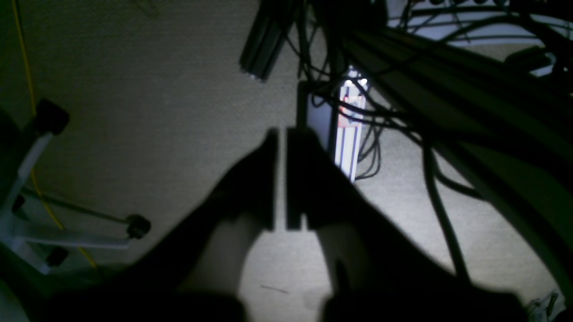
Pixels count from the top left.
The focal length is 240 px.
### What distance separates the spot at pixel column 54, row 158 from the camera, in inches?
That's 29.0 in.

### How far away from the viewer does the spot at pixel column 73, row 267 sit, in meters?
About 0.993 m.

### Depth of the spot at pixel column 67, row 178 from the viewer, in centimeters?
77.8 cm.

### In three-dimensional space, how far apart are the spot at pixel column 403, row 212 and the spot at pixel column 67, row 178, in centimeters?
My estimate is 113.1 cm.

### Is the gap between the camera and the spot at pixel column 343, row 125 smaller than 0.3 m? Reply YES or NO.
NO

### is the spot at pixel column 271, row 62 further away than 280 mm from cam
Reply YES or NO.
YES

